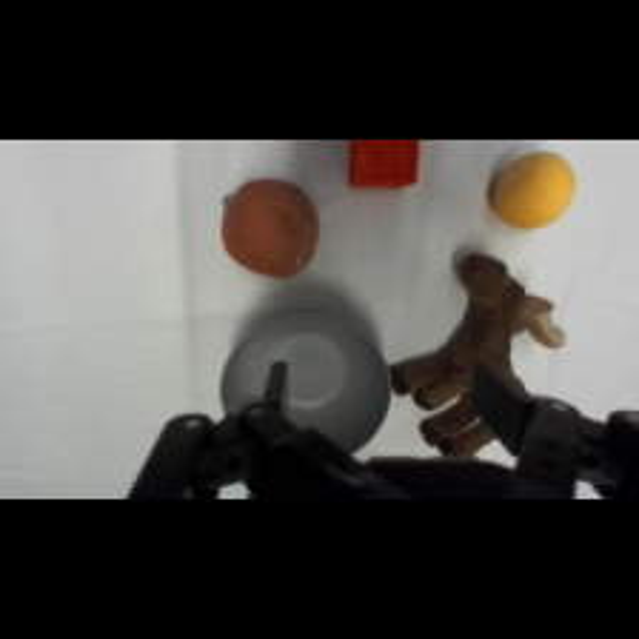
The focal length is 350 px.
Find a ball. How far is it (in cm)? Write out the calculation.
Position in the image: (537, 189)
Opposite edges: (509, 166), (560, 216)
Apparent size = √((560 - 509)² + (216 - 166)²) = 71 px
Real size ≈ 6.6 cm
Distance = focal length × real size / apparent size = 350 × 6.6 / 71 = 32.5 cm
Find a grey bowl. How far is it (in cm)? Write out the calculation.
Position in the image: (338, 383)
Opposite edges: (238, 350), (389, 401)
Apparent size = √((389 - 238)² + (401 - 350)²) = 159 px
Real size ≈ 17.0 cm
Distance = focal length × real size / apparent size = 350 × 17.0 / 159 = 37.4 cm
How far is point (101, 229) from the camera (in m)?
0.364
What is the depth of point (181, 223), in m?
0.363
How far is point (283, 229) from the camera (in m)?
0.301
